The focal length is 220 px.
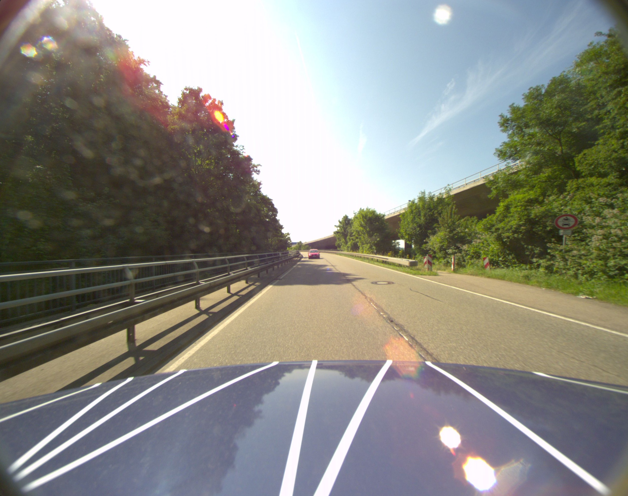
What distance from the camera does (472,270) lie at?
46.1 ft

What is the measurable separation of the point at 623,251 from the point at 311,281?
35.0 feet

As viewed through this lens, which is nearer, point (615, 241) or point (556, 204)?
point (615, 241)

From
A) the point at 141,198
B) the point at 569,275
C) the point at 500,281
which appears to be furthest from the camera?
the point at 141,198

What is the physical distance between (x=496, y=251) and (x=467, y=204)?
93.4ft

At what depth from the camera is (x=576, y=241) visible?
8.50 meters

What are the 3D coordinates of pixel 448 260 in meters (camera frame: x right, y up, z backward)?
(11.28, -0.83, -18.71)

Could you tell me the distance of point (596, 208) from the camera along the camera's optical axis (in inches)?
348

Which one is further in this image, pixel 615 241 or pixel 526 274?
pixel 526 274

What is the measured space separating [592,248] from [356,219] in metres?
34.5

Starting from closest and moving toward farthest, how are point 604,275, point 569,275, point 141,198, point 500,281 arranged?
point 604,275 → point 569,275 → point 500,281 → point 141,198

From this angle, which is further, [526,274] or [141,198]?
[141,198]

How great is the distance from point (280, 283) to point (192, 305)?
246 inches

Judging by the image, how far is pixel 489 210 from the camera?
111ft

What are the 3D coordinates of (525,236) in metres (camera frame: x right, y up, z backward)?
(8.87, 0.60, -9.30)

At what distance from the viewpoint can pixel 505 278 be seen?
1059 cm

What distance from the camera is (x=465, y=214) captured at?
3748 cm

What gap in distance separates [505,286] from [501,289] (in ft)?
5.91

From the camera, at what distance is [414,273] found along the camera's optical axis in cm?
1363

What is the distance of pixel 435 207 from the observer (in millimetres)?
25594

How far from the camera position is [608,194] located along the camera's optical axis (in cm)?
874

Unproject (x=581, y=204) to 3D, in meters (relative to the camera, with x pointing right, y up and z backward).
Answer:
(11.19, 1.92, -9.28)

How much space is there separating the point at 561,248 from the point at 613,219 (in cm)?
169
